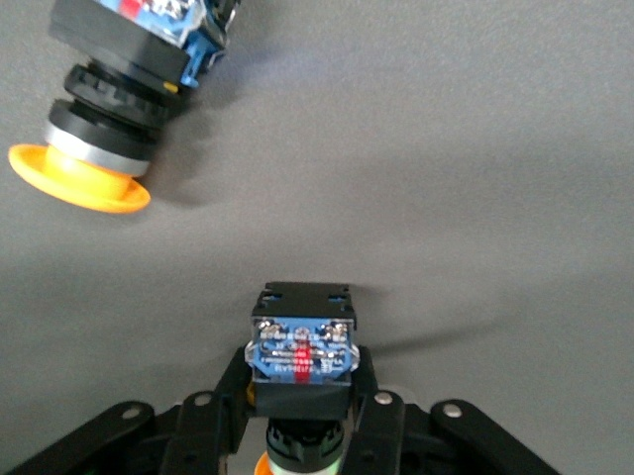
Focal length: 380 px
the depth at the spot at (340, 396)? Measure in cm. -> 12.7
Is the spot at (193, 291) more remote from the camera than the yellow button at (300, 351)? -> yes
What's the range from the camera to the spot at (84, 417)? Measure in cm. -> 17.0
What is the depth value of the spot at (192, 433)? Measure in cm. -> 9.4
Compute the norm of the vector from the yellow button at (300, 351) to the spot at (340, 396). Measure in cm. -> 2.0
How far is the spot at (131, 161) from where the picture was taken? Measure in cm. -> 11.6
